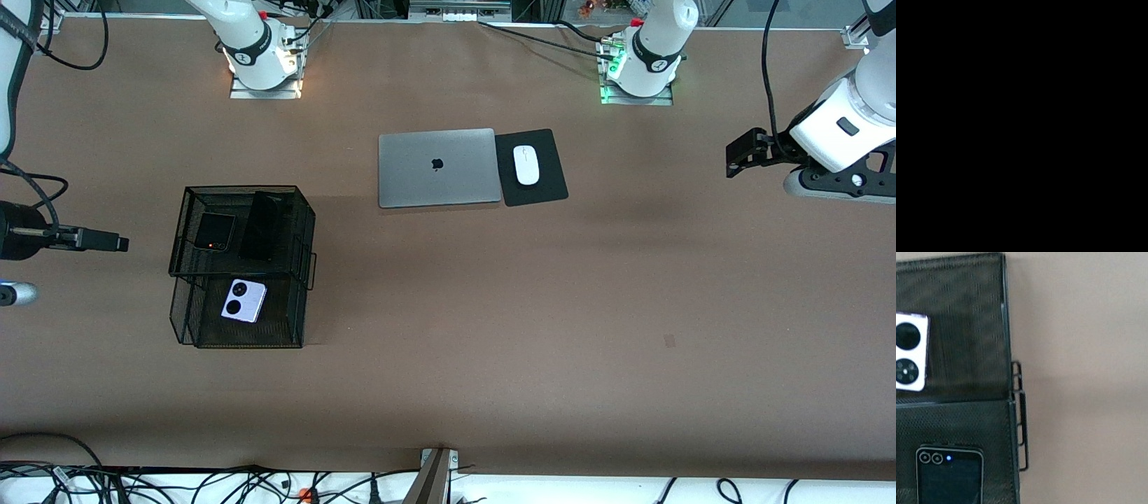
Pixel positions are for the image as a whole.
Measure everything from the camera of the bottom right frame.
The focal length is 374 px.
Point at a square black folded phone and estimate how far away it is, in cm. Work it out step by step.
Pixel: (949, 481)
Edges: (917, 479), (981, 483)
Apparent size = √((981 - 917)² + (483 - 479)²) = 64 px
Real size ≈ 7.0 cm
Distance = focal length · real size / apparent size = 374 · 7.0 / 64 = 40.9 cm
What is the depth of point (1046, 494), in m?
0.560
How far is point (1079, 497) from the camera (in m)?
0.556
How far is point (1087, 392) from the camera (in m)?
0.499
